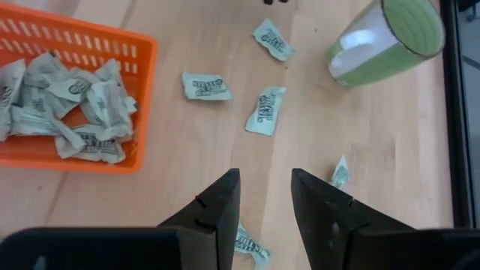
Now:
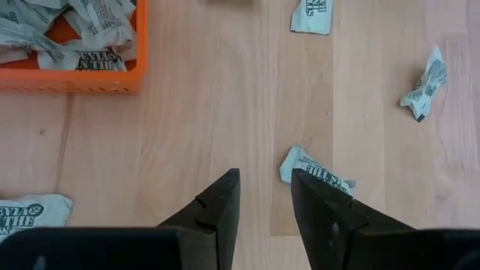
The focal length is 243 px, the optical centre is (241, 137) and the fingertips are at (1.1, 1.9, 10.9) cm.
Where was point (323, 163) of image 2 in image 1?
[252, 234]
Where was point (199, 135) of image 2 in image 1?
[163, 203]
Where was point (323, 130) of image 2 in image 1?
[257, 207]
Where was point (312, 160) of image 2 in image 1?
[244, 230]
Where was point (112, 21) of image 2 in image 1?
[118, 120]
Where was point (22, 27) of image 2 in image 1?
[46, 112]
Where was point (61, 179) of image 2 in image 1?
[49, 221]
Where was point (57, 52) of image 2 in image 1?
[70, 135]
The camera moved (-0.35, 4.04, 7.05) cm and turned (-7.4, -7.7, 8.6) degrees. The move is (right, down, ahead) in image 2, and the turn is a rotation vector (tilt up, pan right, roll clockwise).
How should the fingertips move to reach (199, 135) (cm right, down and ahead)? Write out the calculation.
Match in image 1: (163, 203)
Lens distortion: small
Corrected for the turn = (163, 203) rotated by (7.4, 7.7, -8.6) degrees = (207, 177)
Disparity in y = 177 − 135 = 42 px
Pixels from centre = 177 − 137 = 40 px
Depth = (focal length × move down − pixels from centre × move ahead) / disparity = (243 × 4.04 − 40 × 7.05) / 42 = (981.72 − 282) / 42 = 699.72 / 42 = 16.7 cm
Right of the camera = (x − centre x) × depth / focal length = (199 − 241) × 16.7 / 243 = -2.9 cm
Down from the camera = (y − centre y) × depth / focal length = (135 − 137) × 16.7 / 243 = -0.1 cm
From the fingertips = (right, down, depth) − fingertips = (-2.9, -0.1, 16.7) − (1.1, 1.9, 10.9) = (-4.0, -2.0, 5.8) cm
Between the fingers? no
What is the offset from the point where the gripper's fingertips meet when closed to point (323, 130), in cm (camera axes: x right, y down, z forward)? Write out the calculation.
Match in image 1: (257, 207)
Lens distortion: small
Corrected for the turn = (257, 207) rotated by (7.4, 7.7, -8.6) degrees = (297, 170)
Disparity in y = 170 − 130 = 40 px
Pixels from centre = 170 − 137 = 33 px
Depth = (focal length × move down − pixels from centre × move ahead) / disparity = (243 × 4.04 − 33 × 7.05) / 40 = (981.72 − 232.65) / 40 = 749.07 / 40 = 18.7 cm
Right of the camera = (x − centre x) × depth / focal length = (323 − 241) × 18.7 / 243 = 6.3 cm
Down from the camera = (y − centre y) × depth / focal length = (130 − 137) × 18.7 / 243 = -0.5 cm
From the fingertips = (right, down, depth) − fingertips = (6.3, -0.5, 18.7) − (1.1, 1.9, 10.9) = (5.2, -2.4, 7.8) cm
Between the fingers? no
